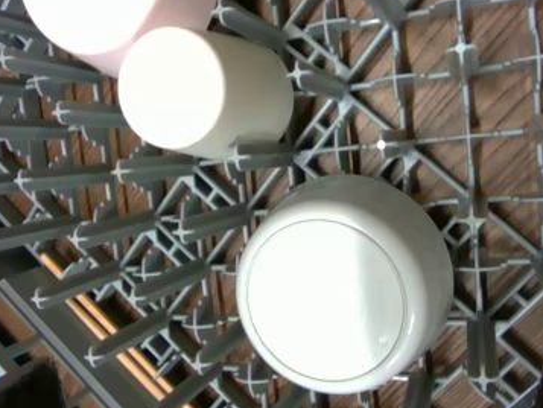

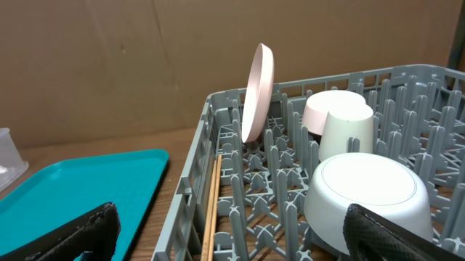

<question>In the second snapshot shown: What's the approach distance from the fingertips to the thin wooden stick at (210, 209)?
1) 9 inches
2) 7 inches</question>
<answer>2) 7 inches</answer>
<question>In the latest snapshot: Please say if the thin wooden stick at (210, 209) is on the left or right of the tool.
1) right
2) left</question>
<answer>2) left</answer>
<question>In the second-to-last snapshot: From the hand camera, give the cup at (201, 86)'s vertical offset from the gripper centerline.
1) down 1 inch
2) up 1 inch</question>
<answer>2) up 1 inch</answer>
